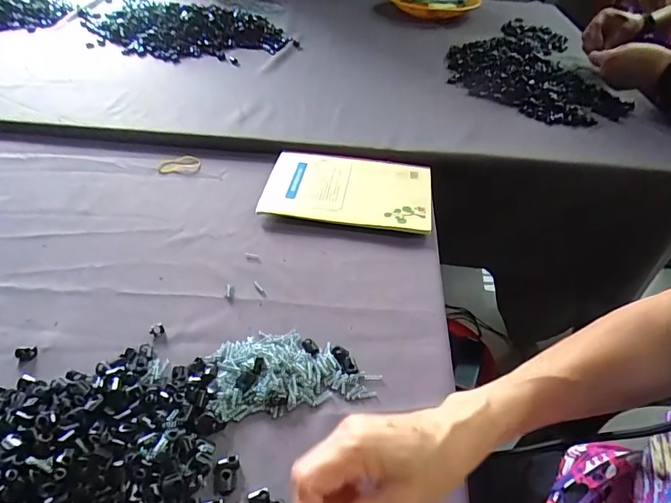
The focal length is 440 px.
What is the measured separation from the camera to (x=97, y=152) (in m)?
0.642

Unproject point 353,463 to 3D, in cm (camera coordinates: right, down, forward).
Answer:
(1.1, 12.4, 25.8)

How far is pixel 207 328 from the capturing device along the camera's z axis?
42.3cm

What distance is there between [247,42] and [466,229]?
2.002 feet

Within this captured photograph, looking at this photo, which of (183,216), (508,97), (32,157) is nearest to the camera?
(183,216)

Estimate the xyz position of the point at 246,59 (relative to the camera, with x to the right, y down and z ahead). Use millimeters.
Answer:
(-176, -384, 889)

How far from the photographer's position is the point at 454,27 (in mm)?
1087

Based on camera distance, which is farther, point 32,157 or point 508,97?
point 508,97

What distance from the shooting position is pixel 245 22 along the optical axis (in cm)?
95.9

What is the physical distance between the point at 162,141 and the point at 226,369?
1.365ft

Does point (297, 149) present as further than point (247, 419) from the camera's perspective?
Yes

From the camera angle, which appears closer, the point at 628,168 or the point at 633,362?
the point at 633,362

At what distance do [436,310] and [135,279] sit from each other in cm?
31.1

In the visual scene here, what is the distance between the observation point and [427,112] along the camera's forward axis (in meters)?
0.813

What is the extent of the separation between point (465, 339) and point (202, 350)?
73.4 cm

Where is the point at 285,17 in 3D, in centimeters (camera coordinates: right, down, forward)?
(-12.7, -59.5, 113.1)

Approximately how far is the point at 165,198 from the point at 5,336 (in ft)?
0.761

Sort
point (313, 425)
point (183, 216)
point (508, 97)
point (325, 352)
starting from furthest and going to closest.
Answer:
point (508, 97)
point (183, 216)
point (325, 352)
point (313, 425)

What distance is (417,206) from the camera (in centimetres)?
54.5

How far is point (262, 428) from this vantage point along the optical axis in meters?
0.351

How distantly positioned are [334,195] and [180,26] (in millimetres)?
634

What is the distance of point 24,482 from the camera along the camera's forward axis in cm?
29.5

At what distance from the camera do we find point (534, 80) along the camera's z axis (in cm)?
75.5
